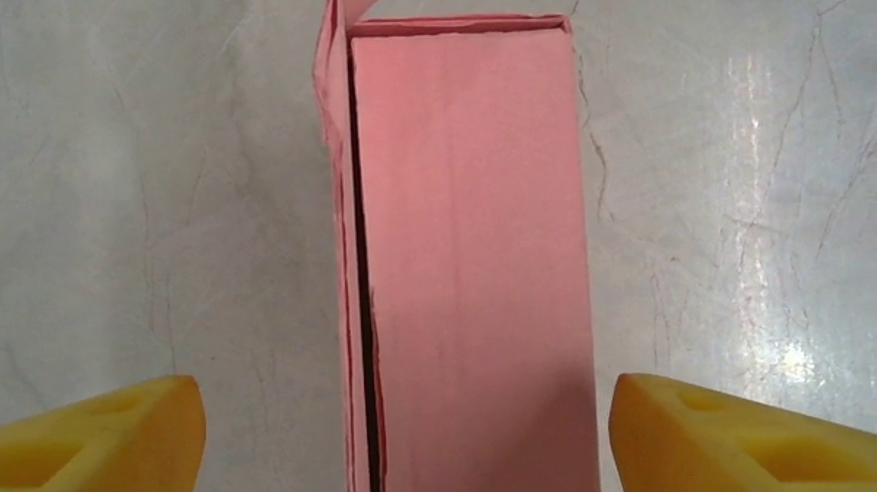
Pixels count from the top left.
The arm's lateral step to align the jaws with the salmon-pink cardboard paper box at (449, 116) is 0.8 centimetres to the right.
Looking through the wrist camera, the vertical separation between the gripper's forward line and the salmon-pink cardboard paper box is 4.1 centimetres up.
The salmon-pink cardboard paper box is at a depth of 9.8 centimetres.
